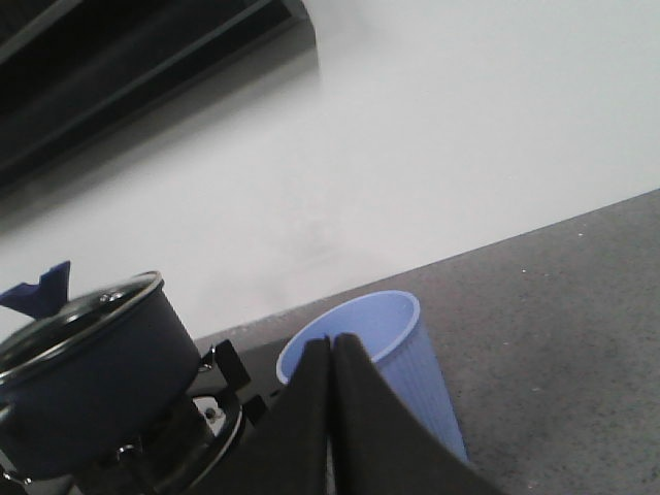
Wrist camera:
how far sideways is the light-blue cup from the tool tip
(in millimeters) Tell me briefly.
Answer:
I'd say 32 mm to the right.
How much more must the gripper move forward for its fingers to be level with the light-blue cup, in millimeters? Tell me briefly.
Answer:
The light-blue cup: 156 mm.
